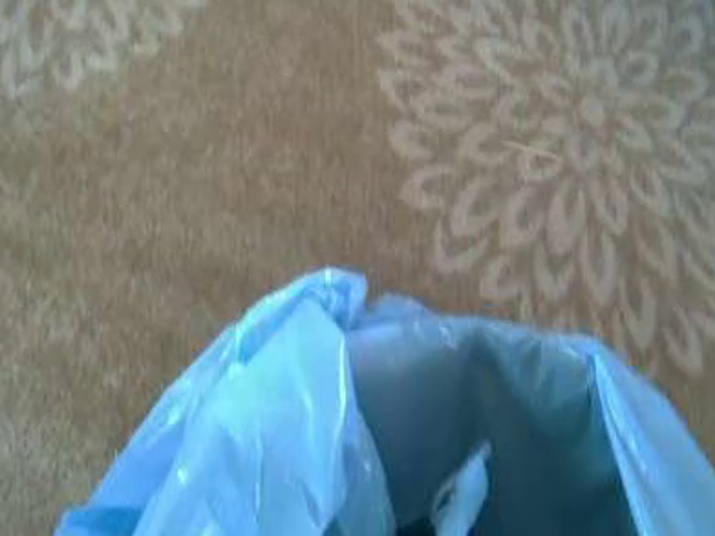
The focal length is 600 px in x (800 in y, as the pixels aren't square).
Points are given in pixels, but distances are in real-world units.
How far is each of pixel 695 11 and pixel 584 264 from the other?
1.064ft

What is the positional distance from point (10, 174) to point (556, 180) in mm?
482

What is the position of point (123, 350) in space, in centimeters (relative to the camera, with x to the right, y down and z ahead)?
(-17.9, 4.8, 46.9)

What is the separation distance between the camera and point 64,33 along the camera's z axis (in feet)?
1.889

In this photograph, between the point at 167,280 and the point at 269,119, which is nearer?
the point at 167,280

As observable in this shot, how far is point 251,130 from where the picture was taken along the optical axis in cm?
55.9

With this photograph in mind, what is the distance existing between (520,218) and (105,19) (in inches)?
16.15

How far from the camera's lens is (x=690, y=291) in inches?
21.38

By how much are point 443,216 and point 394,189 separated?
0.049 m

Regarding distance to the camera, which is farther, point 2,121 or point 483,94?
point 483,94

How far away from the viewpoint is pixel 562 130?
60.0cm

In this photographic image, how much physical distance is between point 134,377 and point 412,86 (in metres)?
0.329

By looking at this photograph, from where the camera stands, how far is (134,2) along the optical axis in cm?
59.9

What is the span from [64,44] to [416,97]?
0.322 meters

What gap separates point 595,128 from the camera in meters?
0.606

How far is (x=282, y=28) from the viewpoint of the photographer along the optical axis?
60.8cm

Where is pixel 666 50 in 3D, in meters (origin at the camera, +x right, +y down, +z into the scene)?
(0.348, -0.183, 0.660)

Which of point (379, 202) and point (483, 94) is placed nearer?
point (379, 202)

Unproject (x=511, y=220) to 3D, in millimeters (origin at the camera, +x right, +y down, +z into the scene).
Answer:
(144, -33, 553)

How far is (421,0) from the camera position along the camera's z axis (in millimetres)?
645

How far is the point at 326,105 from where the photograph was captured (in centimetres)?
58.0
